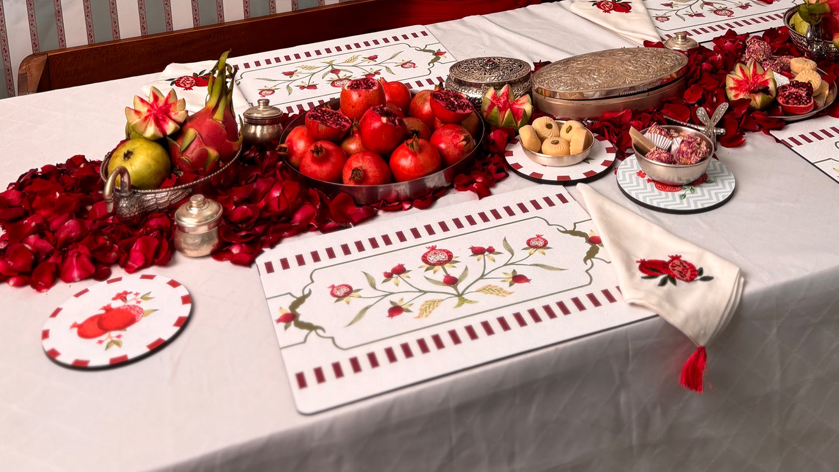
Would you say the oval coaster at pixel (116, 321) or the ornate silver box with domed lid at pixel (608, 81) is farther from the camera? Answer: Between the oval coaster at pixel (116, 321) and the ornate silver box with domed lid at pixel (608, 81), the object deeper in the scene is the ornate silver box with domed lid.
